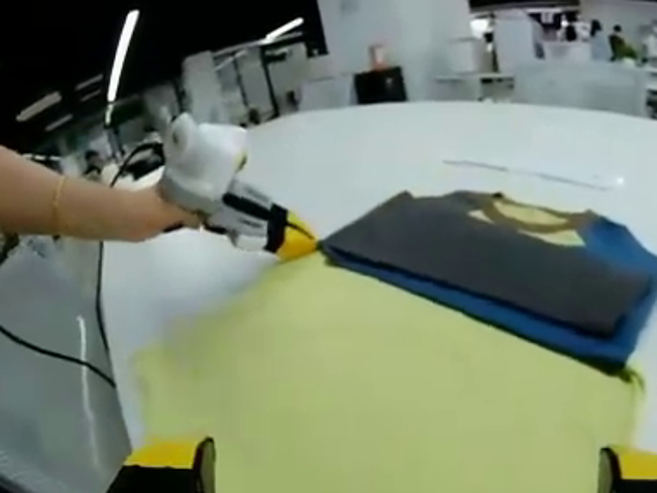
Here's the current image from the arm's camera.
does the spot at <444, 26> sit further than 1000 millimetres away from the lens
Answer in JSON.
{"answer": true}
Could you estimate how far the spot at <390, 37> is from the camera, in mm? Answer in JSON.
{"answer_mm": 2785}
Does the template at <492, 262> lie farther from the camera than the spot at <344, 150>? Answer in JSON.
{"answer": false}
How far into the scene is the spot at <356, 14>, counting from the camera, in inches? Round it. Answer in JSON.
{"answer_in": 115}
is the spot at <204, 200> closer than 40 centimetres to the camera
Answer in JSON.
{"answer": true}
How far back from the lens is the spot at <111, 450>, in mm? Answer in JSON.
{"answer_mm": 228}
